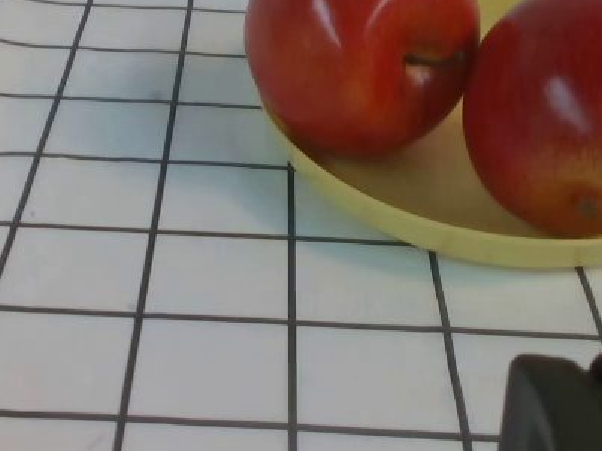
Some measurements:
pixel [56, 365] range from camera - 10.7 inches
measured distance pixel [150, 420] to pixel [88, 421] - 0.7 inches
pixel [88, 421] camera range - 10.1 inches
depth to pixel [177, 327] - 11.2 inches
